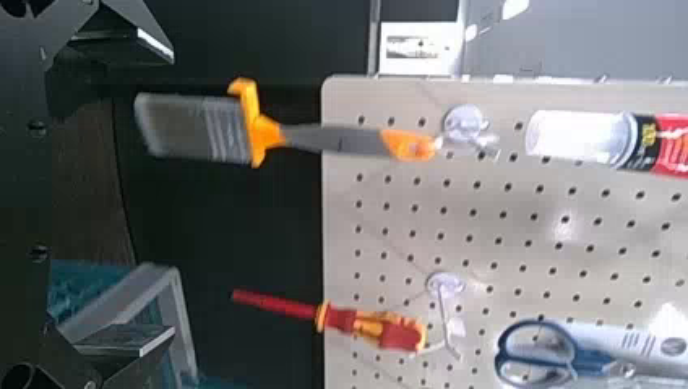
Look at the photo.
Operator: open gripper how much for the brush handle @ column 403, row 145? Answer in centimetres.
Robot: 1.9 centimetres
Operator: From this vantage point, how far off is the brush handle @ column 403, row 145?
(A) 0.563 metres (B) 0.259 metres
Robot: B
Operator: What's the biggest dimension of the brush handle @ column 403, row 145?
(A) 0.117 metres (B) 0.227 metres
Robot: A
